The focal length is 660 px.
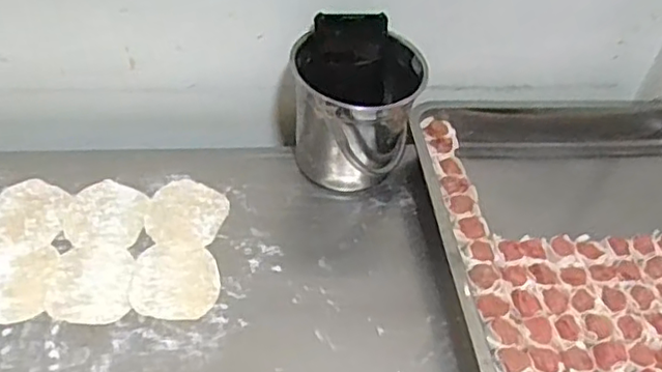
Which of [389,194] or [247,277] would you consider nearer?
[247,277]

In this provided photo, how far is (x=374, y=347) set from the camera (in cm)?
59.1

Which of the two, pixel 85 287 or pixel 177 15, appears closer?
pixel 85 287

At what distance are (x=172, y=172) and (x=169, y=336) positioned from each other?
199 millimetres

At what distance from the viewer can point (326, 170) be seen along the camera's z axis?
2.368 ft

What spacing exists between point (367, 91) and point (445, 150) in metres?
0.110

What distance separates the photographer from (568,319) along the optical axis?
1.961 ft

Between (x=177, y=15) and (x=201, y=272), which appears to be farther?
(x=177, y=15)

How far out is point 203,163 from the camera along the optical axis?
0.730 m

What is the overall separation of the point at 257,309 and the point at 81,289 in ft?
0.521

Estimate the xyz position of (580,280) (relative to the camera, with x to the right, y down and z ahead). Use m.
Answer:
(0.238, 0.090, 0.629)

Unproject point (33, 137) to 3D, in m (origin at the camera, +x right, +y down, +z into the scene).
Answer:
(-0.320, -0.052, 0.721)

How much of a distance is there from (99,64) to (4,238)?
20.2 centimetres

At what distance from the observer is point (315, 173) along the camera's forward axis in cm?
72.7

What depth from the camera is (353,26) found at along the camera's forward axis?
0.675 metres

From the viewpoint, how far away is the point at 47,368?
0.546 metres

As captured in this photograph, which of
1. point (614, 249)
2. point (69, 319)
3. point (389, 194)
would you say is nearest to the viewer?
point (69, 319)

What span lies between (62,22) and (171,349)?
0.354 m

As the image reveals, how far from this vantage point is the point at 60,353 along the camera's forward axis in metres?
0.556

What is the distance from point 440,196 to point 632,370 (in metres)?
0.235

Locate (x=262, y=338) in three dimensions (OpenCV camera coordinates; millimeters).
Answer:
(-60, 134, 584)

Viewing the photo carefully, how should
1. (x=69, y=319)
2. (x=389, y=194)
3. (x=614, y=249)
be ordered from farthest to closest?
(x=389, y=194) → (x=614, y=249) → (x=69, y=319)

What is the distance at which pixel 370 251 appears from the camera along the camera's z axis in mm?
667
